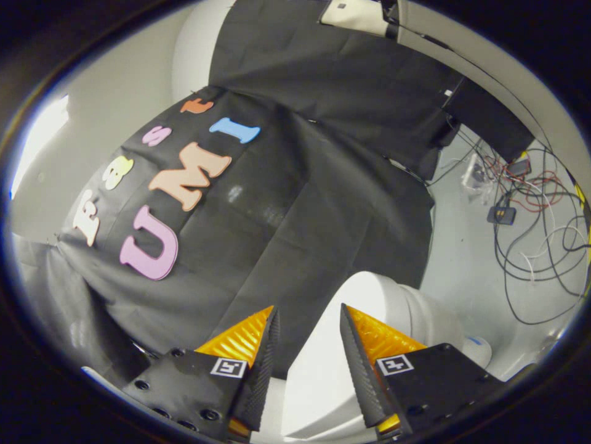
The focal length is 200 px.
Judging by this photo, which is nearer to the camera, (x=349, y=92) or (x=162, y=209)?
(x=162, y=209)

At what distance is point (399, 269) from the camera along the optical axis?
2.337 ft

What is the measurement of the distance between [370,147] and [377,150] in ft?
0.141

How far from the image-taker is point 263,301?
644 mm

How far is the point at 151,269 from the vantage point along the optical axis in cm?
65.5

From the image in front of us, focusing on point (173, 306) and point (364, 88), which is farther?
point (364, 88)

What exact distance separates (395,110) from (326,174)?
1.895 ft

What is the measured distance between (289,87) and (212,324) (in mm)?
1409

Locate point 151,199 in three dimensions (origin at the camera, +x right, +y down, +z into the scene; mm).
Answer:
(-645, -122, 726)

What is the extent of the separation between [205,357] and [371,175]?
0.991 metres

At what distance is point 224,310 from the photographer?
24.30 inches

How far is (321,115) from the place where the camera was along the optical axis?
3.310ft

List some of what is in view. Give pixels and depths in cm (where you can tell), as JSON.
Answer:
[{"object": "black cloth wall", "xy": [295, 203], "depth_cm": 83.7}, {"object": "pale floor", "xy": [461, 271], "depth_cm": 46.4}, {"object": "small square marker", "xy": [228, 367], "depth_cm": 5.6}, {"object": "white toilet lid", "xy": [322, 364]}]

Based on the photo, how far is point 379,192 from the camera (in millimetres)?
866

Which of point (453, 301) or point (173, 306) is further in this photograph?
point (173, 306)

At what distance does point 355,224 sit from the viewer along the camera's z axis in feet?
2.643

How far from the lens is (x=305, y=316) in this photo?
62.6 cm

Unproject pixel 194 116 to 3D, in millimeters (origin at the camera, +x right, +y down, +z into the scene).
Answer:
(-636, -752, 970)
